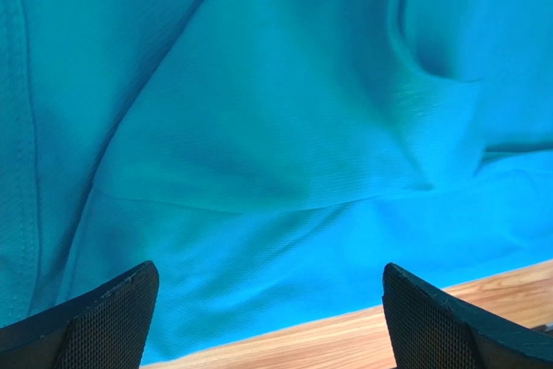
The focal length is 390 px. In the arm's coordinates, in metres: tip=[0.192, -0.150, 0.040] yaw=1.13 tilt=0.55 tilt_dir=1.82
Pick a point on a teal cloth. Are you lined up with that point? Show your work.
Teal cloth: at (274, 145)
Where the gripper would land: (238, 228)
Error right in the picture ~ 0.015 m
Error up in the picture ~ 0.038 m
Picture right, in the arm's axes = (cos(yaw), sin(yaw)) = (cos(1.13), sin(1.13)) = (0.427, 0.904)
Picture up, in the arm's axes = (-sin(yaw), cos(yaw)) = (-0.904, 0.427)
Move = error right * picture right + error up * picture up = 0.015 * (0.427, 0.904) + 0.038 * (-0.904, 0.427) = (-0.028, 0.030) m
Target = tip + move = (0.192, -0.150) + (-0.028, 0.030) = (0.164, -0.120) m
Distance to move = sqrt((-0.028)**2 + 0.030**2) = 0.041 m
Lined up (within 0.02 m)? 0.041 >= 0.02, so no
